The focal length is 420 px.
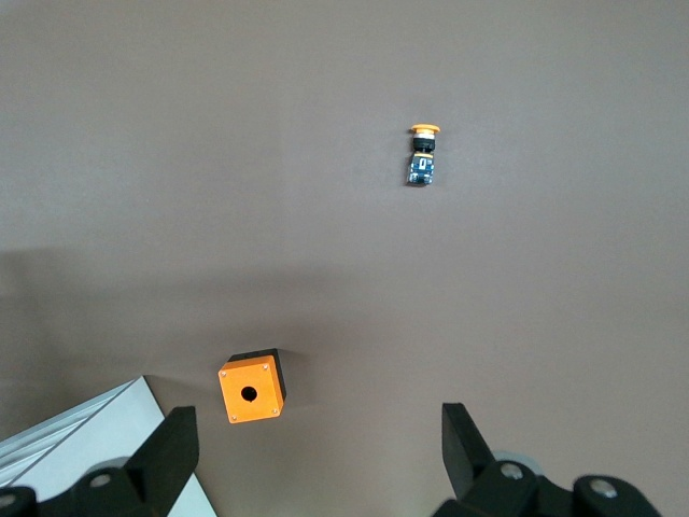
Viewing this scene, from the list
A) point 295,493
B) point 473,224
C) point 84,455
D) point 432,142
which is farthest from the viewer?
point 295,493

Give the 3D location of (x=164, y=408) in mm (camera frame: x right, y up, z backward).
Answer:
(-281, -228, -636)

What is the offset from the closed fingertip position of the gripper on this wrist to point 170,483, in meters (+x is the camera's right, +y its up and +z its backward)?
(-0.044, -0.009, 0.036)

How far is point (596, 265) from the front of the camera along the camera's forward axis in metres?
0.60

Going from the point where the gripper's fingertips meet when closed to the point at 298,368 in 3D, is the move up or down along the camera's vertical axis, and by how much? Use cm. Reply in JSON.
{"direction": "down", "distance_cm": 10.4}

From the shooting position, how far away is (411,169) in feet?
1.82

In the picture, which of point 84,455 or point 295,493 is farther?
point 295,493

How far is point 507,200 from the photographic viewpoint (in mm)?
589

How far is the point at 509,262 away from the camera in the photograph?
1.971ft

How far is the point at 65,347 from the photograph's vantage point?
628 millimetres

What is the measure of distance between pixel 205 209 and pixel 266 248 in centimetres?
10.4

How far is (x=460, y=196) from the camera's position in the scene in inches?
23.23

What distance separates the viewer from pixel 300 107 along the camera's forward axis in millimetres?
578

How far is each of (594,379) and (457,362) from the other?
8.28 inches

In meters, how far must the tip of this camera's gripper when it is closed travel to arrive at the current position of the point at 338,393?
0.49

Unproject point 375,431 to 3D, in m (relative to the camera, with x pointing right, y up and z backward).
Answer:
(0.043, -0.263, -0.638)

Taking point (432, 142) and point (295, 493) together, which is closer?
point (432, 142)

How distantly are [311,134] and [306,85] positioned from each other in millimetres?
66

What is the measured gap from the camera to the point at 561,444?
63.6 cm

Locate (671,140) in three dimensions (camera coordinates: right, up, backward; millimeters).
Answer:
(451, 166, -574)

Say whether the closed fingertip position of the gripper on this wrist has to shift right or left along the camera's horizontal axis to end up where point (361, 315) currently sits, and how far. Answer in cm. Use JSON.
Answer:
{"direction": "right", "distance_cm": 3.2}

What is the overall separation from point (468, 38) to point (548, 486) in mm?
591

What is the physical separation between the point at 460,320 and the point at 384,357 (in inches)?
4.88

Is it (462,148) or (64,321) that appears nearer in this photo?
(462,148)

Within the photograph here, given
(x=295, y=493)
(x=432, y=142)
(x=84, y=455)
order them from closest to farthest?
(x=84, y=455)
(x=432, y=142)
(x=295, y=493)

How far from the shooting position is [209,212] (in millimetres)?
599

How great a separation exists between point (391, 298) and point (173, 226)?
33.3 cm
